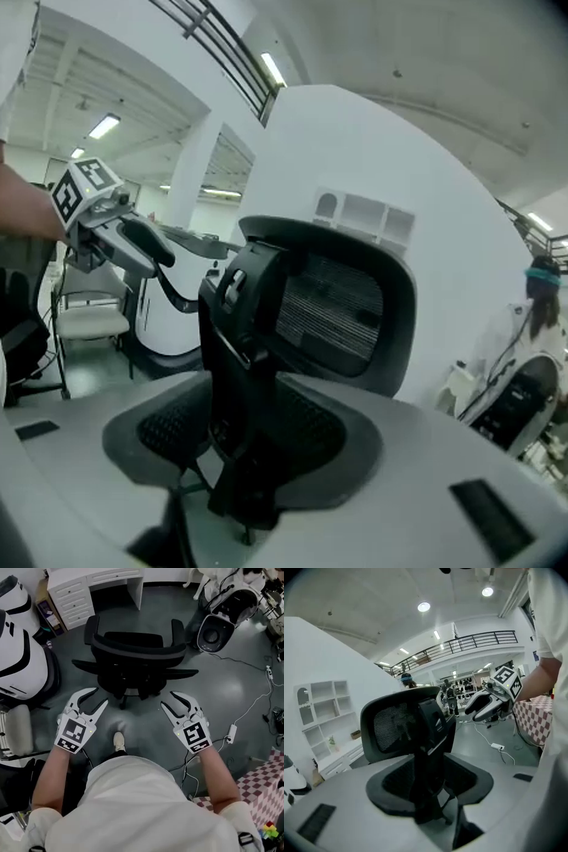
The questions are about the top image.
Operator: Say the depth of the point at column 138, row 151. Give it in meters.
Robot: About 2.34 metres.
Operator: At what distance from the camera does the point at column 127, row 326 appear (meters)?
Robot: The camera is 0.79 metres from the point at column 127, row 326.
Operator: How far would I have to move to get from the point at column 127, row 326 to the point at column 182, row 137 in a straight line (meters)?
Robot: The distance is about 2.72 metres.
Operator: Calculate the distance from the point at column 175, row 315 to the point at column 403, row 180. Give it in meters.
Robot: Straight line: 2.16 metres.
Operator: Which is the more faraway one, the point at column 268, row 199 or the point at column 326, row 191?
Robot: That would be the point at column 268, row 199.
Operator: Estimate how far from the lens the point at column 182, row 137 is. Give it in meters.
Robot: Close to 1.95 metres.
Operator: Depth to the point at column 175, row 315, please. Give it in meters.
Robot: Maybe 0.93 metres.
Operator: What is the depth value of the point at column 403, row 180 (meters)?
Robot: The camera is 1.49 metres from the point at column 403, row 180.
